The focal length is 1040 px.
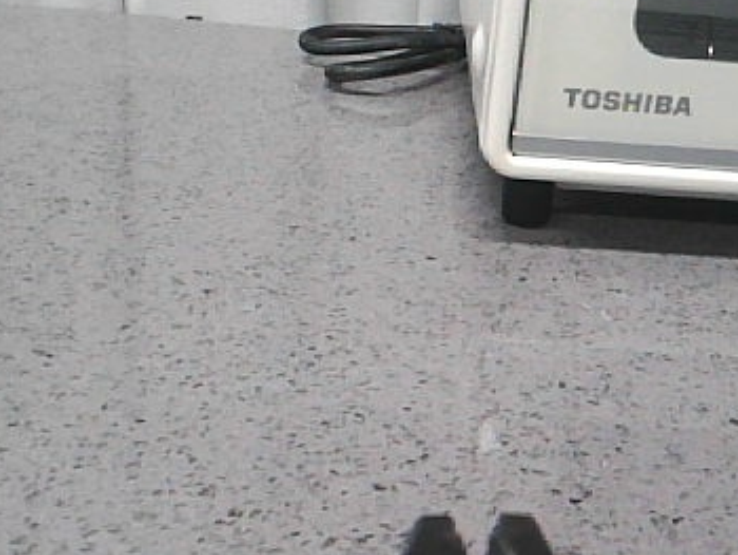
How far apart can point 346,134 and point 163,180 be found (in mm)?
86

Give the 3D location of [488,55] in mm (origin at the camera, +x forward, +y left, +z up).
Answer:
(322, -37, 69)

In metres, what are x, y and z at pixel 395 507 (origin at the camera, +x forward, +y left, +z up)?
(0.229, -0.006, -0.051)

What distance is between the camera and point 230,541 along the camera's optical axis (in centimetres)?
21.9

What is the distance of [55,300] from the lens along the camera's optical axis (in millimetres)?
309

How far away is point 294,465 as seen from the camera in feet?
0.79

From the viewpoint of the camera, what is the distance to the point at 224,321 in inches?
11.80

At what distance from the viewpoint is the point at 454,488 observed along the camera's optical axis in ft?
0.77

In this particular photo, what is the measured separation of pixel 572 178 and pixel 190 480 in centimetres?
15.7

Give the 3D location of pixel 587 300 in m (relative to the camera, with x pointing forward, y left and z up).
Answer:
(0.316, -0.067, -0.007)

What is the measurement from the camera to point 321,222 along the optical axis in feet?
1.18

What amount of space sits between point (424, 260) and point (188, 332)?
0.08 metres

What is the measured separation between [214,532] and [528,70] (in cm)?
17.0

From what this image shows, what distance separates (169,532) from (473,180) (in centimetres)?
21.6

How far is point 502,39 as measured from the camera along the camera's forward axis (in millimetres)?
310

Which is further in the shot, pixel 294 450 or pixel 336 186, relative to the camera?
pixel 336 186

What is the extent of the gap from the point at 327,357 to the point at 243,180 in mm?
128

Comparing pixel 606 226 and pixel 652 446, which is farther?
pixel 606 226

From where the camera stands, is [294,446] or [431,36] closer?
[294,446]

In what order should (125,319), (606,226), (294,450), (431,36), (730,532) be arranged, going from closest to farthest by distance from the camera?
(730,532) < (294,450) < (125,319) < (606,226) < (431,36)

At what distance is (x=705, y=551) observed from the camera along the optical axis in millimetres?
216

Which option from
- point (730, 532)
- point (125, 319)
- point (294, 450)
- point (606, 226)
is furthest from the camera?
point (606, 226)

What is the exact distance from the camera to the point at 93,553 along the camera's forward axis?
0.22 m
